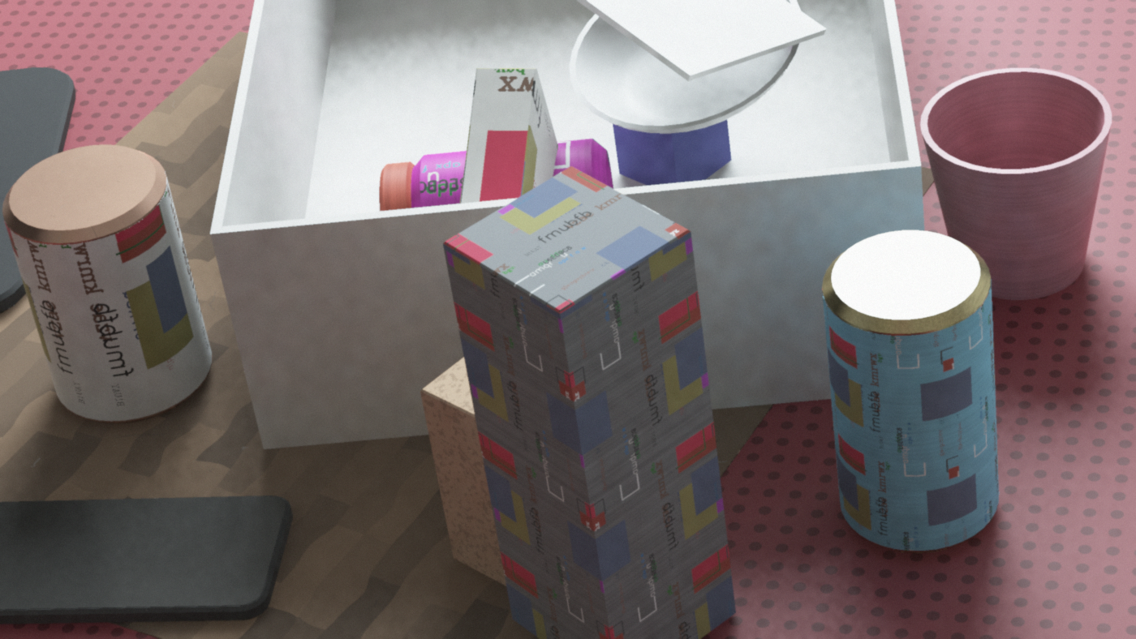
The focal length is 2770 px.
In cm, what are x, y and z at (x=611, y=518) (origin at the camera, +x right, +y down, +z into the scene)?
(1.6, 7.5, 104.5)

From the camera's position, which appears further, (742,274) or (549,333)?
(742,274)

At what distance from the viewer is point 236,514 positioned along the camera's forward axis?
119.9 centimetres

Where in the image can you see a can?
[109,283]

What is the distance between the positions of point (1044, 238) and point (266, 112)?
366 millimetres

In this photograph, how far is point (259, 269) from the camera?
3.887 feet

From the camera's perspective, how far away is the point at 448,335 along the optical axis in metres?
1.21

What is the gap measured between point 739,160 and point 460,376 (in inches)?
12.00

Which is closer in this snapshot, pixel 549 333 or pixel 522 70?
pixel 549 333

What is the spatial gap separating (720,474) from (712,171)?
8.79 inches

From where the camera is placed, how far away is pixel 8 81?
1.51m

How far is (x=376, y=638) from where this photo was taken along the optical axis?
3.736ft

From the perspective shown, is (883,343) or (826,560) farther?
(826,560)

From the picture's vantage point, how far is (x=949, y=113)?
1270 mm

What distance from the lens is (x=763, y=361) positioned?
47.74 inches

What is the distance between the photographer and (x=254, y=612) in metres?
1.15

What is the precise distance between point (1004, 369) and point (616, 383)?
27.6 cm

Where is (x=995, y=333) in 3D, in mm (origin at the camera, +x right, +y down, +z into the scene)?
(192, 6, 1248)
